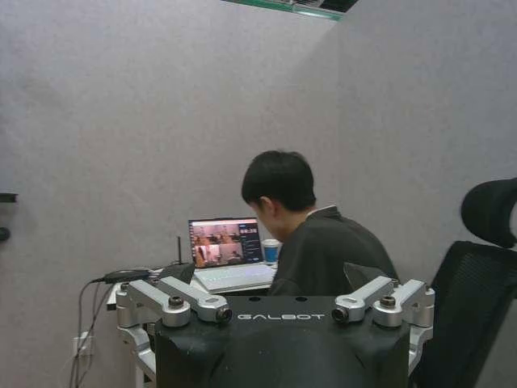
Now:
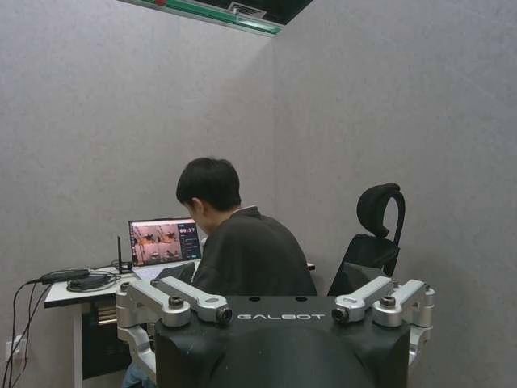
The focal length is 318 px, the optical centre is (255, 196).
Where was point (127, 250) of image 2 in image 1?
[186, 251]
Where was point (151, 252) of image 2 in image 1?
[212, 254]
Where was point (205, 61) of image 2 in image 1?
[266, 50]
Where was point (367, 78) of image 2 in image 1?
[463, 52]
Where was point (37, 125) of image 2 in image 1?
[101, 123]
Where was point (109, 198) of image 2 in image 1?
[169, 196]
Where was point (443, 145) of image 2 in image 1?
out of view
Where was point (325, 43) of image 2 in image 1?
[405, 18]
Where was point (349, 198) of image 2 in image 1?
[437, 197]
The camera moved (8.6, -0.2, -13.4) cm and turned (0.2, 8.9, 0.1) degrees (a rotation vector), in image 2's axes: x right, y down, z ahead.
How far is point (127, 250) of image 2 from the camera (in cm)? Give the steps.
Match in image 1: (186, 251)
Lens distortion: small
Without the rotation = (186, 251) rotated by (-0.2, -8.9, -0.1) degrees = (132, 255)
Disparity in x = 132 - 127 = 5 px, too small to triangulate
Depth by eye ≈ 173.3 cm
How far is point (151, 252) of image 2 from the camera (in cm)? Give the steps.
Match in image 1: (212, 254)
Lens distortion: small
Without the rotation = (212, 254) rotated by (-0.2, -8.9, -0.1) degrees = (160, 257)
Disparity in x = 160 - 151 = 9 px, too small to triangulate
Depth by eye ≈ 154.5 cm
